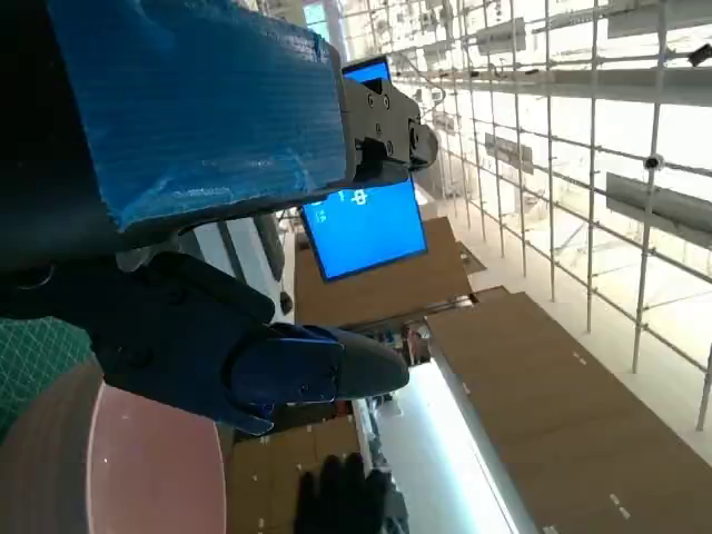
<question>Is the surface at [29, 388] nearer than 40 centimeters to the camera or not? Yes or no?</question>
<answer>Yes.</answer>
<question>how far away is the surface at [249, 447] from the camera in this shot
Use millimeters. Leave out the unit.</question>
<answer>2853</answer>
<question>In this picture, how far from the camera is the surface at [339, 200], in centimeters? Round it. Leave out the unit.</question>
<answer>137</answer>
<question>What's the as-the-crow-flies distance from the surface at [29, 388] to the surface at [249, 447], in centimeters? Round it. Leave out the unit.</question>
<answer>281</answer>
